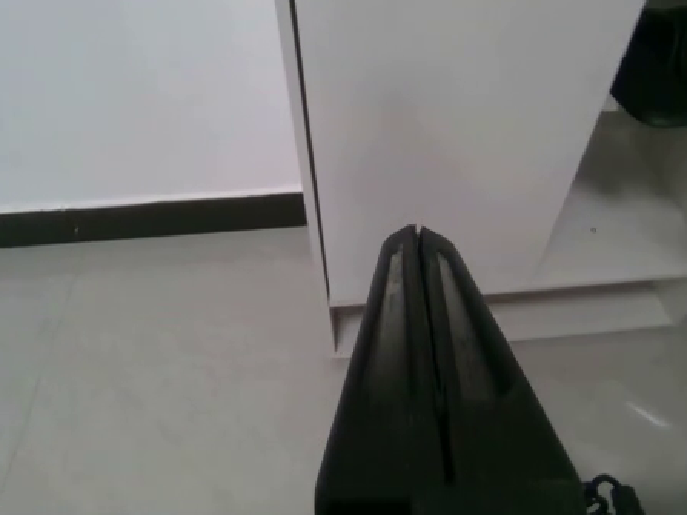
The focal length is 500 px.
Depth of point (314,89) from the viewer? About 15.3 inches from the camera.
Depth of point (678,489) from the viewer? About 23.9 inches from the camera.
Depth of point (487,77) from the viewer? About 15.4 inches from the camera.
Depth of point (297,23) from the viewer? About 13.8 inches from the camera.
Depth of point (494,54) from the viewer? About 14.8 inches from the camera.
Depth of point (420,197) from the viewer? About 18.9 inches from the camera.
